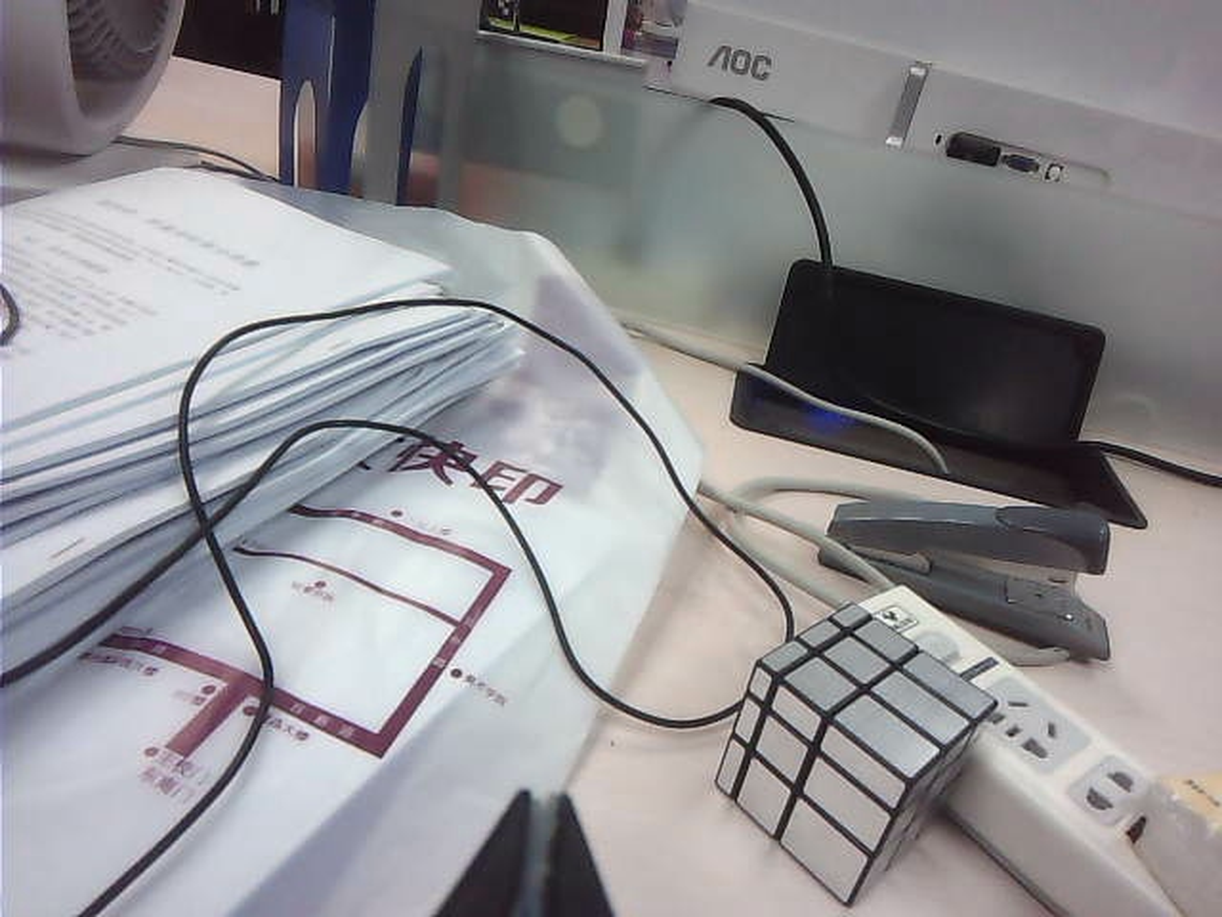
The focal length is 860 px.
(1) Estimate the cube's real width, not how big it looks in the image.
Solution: 6.9 centimetres
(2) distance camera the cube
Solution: 25.5 centimetres
